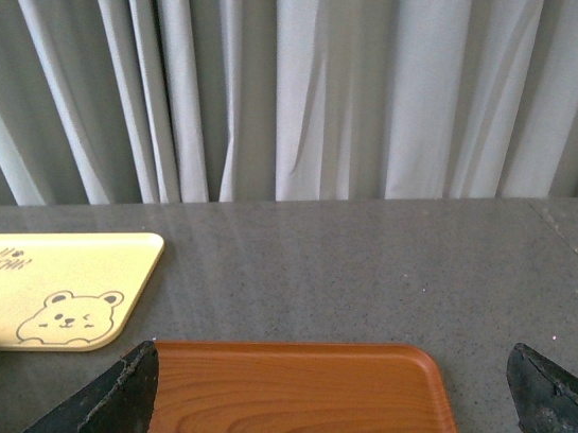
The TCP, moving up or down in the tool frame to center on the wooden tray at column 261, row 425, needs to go 23.2 centimetres down.
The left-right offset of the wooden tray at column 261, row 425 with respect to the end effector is 4.0 centimetres left.
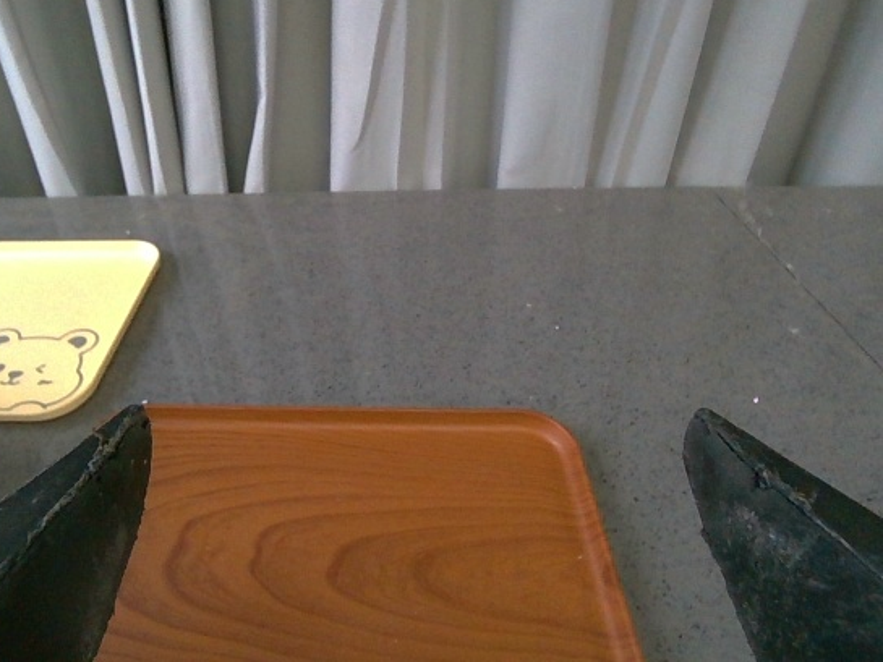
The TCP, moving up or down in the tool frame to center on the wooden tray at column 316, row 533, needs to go 23.2 centimetres down.
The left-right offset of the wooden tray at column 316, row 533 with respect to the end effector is 3.6 centimetres left.
